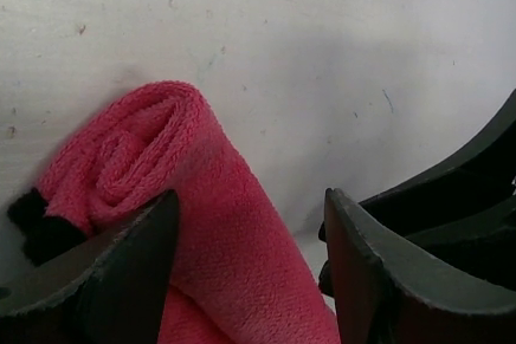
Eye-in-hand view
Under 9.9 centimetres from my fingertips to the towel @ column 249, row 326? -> yes
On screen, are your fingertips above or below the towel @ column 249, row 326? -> above
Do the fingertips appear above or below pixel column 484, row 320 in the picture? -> above
